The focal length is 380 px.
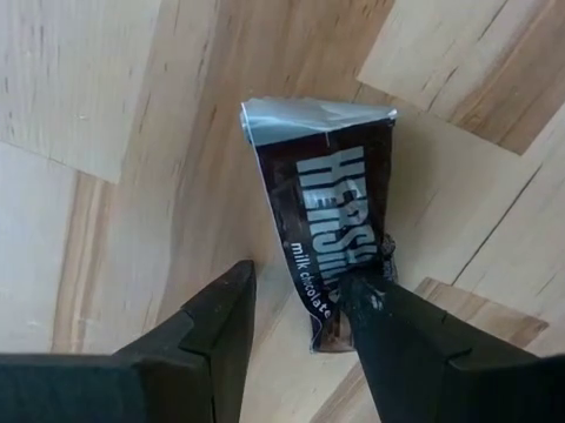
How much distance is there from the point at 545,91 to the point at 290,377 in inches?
3.88

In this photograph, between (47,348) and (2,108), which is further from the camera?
(47,348)

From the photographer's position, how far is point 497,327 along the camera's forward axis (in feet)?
0.334

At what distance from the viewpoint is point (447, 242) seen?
0.292 feet

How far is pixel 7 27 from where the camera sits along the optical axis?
0.070 metres

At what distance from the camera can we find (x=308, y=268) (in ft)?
0.305

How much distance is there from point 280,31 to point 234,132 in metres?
0.021

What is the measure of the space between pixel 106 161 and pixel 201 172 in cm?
2.1

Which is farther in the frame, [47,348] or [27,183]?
[47,348]

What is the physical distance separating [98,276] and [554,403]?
0.323ft

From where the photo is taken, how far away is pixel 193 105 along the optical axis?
0.076 meters

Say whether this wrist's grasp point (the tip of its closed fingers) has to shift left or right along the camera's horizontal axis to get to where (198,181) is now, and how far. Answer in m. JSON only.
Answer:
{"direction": "left", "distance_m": 0.026}

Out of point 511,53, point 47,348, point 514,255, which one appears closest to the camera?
point 511,53

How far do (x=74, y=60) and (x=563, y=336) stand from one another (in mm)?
134

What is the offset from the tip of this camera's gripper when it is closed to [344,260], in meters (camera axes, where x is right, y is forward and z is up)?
(0.007, -0.019, 0.008)

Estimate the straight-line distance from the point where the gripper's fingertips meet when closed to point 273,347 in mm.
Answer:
22

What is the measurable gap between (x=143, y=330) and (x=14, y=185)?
0.170 ft

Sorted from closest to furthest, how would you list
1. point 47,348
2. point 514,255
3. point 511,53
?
point 511,53, point 514,255, point 47,348

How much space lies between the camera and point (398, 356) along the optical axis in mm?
77

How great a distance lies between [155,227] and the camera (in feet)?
0.299

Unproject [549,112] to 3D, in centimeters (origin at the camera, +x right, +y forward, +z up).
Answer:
(5.1, 7.3, 1.9)

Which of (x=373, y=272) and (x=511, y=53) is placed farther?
(x=373, y=272)

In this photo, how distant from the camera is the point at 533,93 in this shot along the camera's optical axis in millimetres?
71

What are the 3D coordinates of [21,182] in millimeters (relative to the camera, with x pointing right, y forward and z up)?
(-61, 87, 7)

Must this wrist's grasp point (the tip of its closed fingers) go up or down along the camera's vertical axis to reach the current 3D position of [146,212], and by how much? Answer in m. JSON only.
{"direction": "up", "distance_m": 0.020}

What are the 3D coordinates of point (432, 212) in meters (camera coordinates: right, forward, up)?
(0.033, 0.085, 0.000)

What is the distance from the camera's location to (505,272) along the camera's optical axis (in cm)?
9.2
